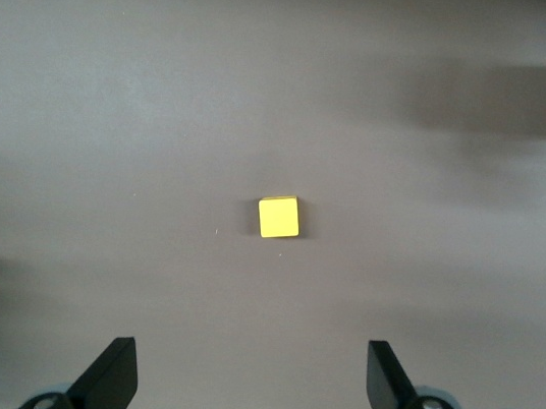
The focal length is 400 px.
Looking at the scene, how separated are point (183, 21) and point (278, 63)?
14.2 centimetres

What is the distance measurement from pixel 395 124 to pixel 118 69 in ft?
1.293

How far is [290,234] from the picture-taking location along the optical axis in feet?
1.697

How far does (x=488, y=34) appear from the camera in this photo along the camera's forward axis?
516 millimetres

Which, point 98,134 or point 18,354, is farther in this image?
point 18,354

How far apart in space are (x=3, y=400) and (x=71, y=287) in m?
0.226

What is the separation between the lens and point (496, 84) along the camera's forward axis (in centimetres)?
52.2

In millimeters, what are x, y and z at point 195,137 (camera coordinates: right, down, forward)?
(-110, -94, 560)

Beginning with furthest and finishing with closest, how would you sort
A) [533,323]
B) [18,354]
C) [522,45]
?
[18,354], [533,323], [522,45]

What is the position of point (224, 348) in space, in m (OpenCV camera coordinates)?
(-0.073, 0.217, 0.593)

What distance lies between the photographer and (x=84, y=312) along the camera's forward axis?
0.603m

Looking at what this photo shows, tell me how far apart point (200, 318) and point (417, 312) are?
32.0cm

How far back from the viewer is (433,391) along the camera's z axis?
576 mm

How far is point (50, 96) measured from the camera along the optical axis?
56.8cm

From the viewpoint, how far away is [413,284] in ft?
1.842

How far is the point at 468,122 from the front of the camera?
53.1 cm

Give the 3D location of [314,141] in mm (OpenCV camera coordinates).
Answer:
(58, -87, 549)

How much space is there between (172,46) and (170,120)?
0.102m

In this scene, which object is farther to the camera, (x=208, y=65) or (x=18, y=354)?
(x=18, y=354)

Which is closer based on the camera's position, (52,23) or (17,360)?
(52,23)

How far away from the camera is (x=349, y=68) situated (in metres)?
0.534

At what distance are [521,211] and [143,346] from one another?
58.6 cm

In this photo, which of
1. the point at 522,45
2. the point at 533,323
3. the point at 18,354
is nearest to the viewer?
the point at 522,45
